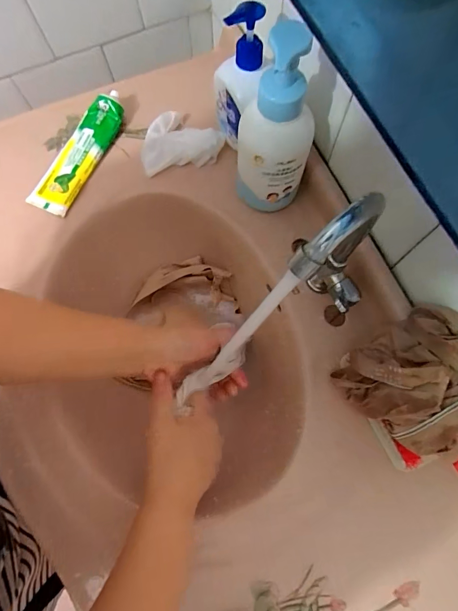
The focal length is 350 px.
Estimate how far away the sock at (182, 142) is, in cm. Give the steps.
Endpoints: (142, 144), (224, 144)
Real size ≈ 11.5 cm
Size in pixels = 224 - 142 = 82 px
Depth = focal length * real size / size in pixels = 350 * 11.5 / 82 = 49.1 cm
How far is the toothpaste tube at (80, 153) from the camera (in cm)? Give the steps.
Endpoints: (118, 94), (40, 209)
Real size ≈ 19.1 cm
Size in pixels = sqrt((118 - 40)^2 + (209 - 94)^2) = 139 px
Depth = focal length * real size / size in pixels = 350 * 19.1 / 139 = 48.1 cm
